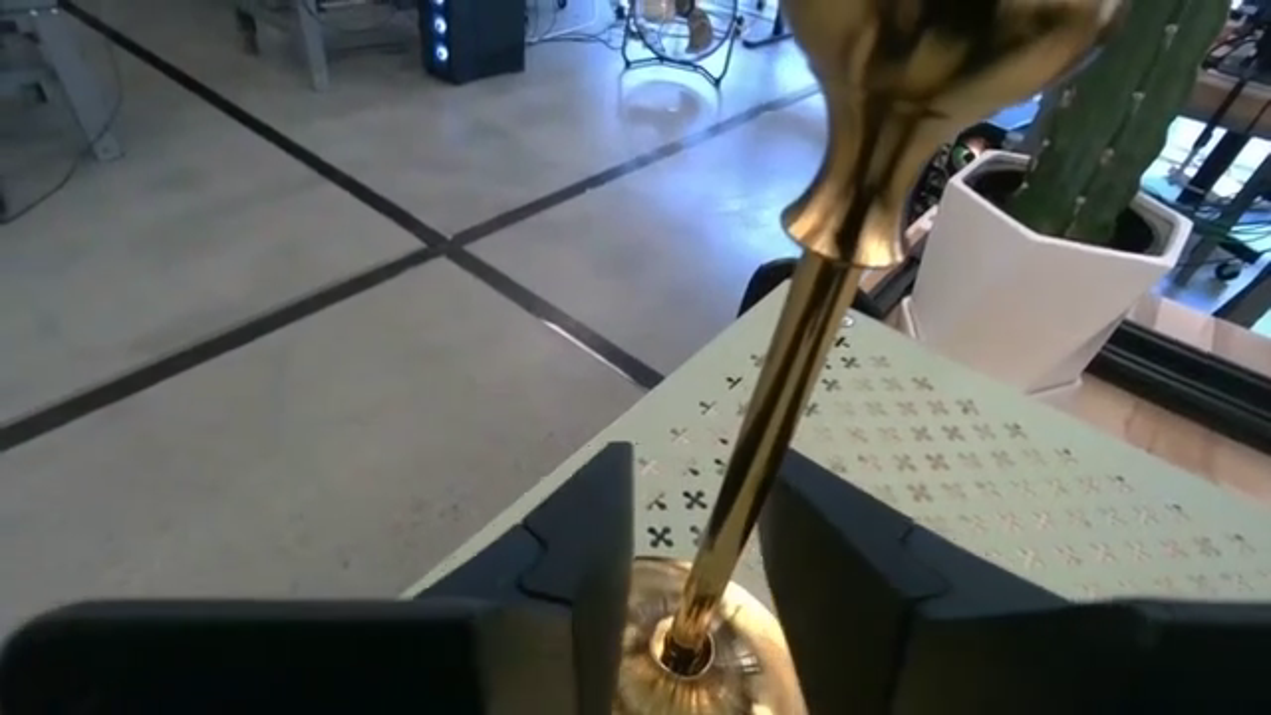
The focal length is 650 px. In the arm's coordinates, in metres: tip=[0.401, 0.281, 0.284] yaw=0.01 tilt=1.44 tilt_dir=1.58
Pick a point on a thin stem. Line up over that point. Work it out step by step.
Thin stem: pixel (765, 406)
Where the gripper would land: (679, 634)
Gap right in the image ≈ 0.004 m
Gap up in the image ≈ -0.023 m, ignoring height (the point only appears above the landing spot because of the viewpoint)
Image right, in the arm's axes = (cos(yaw), sin(yaw)) = (cos(0.01), sin(0.01)) = (1.000, 0.010)
Image up, in the arm's axes = (-sin(yaw), cos(yaw)) = (-0.010, 1.000)
Move = gap right × image right + gap up × image up = 0.004 × (1.000, 0.010) + (-0.023) × (-0.010, 1.000) = (0.004, -0.023) m
New position = tip + move = (0.401, 0.281) + (0.004, -0.023) = (0.405, 0.258) m
Distance to move = √(0.004² + (-0.023)²) = 0.023 m
Lined up before moving (within 0.02 m)? 0.023 ≥ 0.02, so no
